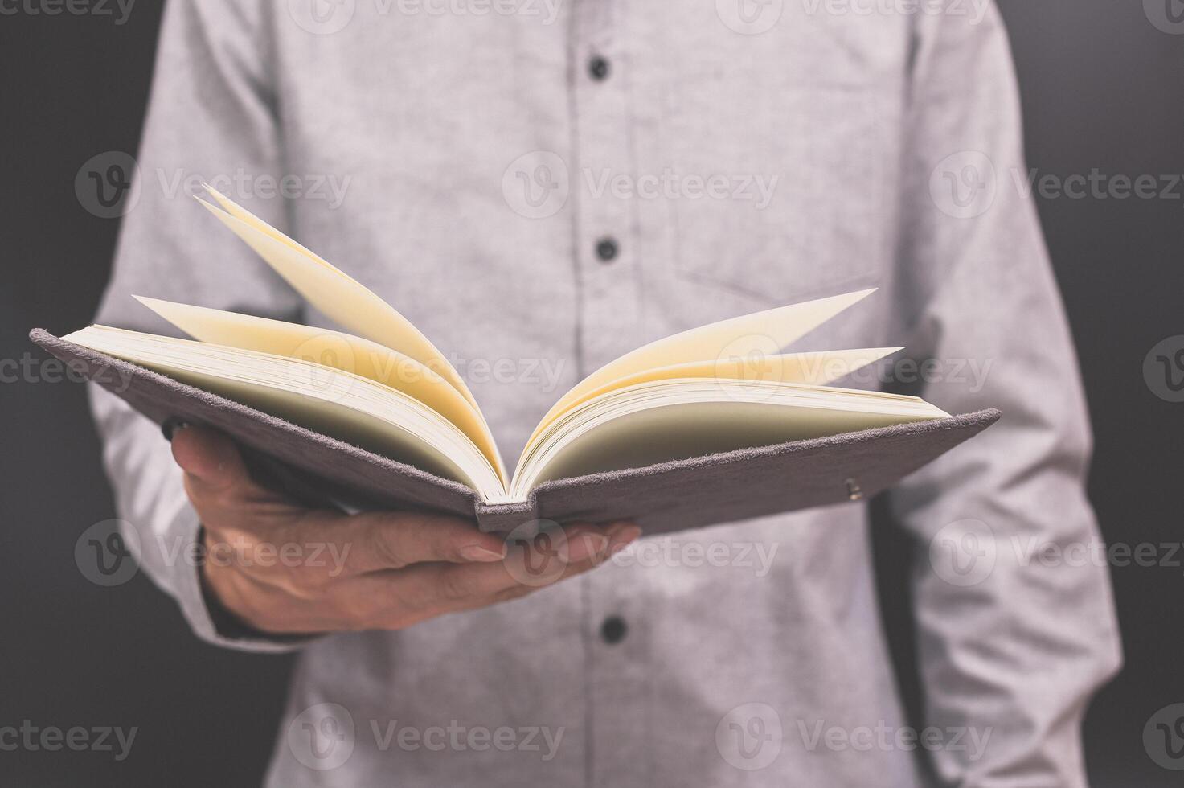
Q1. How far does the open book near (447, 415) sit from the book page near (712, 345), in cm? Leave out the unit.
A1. 8.9

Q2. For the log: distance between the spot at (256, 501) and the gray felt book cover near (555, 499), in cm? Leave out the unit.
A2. 15.0

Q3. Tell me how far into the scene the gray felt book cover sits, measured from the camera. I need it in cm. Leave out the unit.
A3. 36.1

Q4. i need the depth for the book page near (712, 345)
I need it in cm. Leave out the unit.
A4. 39.1

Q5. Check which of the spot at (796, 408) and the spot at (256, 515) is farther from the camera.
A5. spot at (256, 515)

